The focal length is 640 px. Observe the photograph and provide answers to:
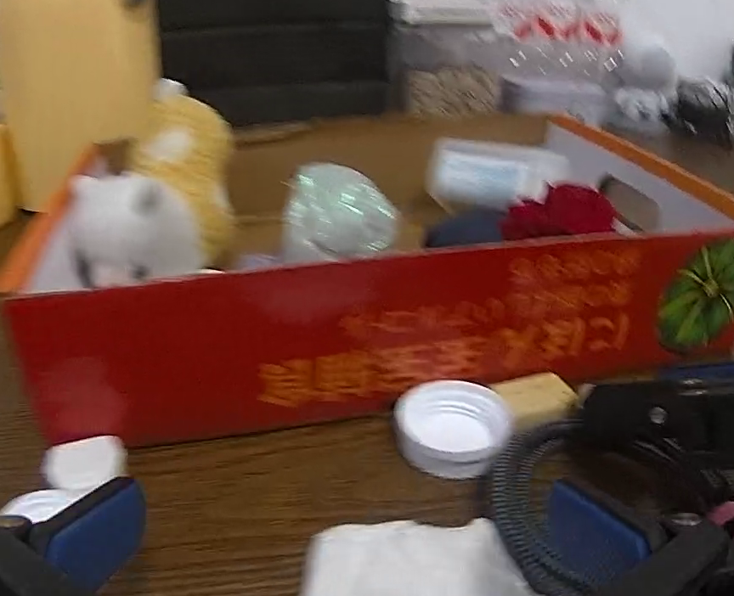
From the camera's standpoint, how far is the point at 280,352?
21.8 centimetres

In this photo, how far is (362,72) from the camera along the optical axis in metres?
0.61

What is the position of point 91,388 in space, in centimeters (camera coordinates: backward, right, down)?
(-20.7, -9.7, 3.1)

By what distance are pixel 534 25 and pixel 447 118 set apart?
0.35 metres

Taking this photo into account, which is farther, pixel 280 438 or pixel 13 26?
pixel 13 26

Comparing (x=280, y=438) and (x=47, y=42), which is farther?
(x=47, y=42)

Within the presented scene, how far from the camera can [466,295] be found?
0.740 ft

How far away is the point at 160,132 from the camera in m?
0.33

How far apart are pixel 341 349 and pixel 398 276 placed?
1.31 inches

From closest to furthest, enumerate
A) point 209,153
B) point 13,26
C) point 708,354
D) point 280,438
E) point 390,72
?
point 280,438 < point 708,354 < point 209,153 < point 13,26 < point 390,72

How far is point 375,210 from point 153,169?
0.399ft

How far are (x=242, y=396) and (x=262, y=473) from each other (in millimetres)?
29

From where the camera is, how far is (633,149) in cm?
35.6

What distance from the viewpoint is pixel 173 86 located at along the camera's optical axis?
32.8 cm

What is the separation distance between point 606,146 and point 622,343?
177 millimetres

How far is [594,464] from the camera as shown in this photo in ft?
0.72

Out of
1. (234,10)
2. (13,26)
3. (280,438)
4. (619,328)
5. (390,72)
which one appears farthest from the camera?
(390,72)

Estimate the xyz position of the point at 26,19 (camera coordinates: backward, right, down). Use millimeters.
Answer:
(-397, -254, -214)

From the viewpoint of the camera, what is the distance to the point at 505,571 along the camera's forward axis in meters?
0.17

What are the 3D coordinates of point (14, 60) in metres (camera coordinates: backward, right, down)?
(-0.413, -0.271, -0.188)

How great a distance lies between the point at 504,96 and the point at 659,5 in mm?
317

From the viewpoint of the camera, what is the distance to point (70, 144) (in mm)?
445
